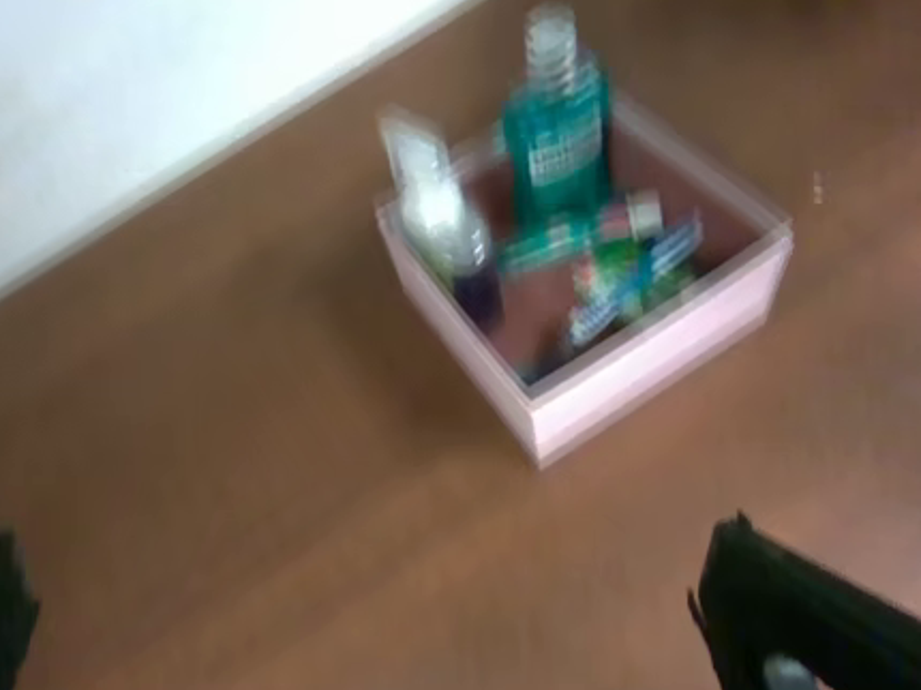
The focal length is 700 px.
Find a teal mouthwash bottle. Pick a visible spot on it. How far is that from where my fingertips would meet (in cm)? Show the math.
Where the fingertips would meet: at (363, 562), depth ≈ 9.5 cm
Teal mouthwash bottle: at (555, 118), depth ≈ 46.6 cm
Forward = object depth - fingertip depth = 46.6 - 9.5 = 37.1 cm
Right of the fingertips ≈ 12.5 cm
Down from the fingertips ≈ -16.6 cm
Distance = √(forward² + right² + down²) = √(37.1² + 12.5² + (-16.6)²) = 42.5 cm
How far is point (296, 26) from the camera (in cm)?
68.9
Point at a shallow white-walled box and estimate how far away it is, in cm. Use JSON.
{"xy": [555, 410], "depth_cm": 41.0}
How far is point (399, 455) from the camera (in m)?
0.502
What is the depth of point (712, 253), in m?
0.495
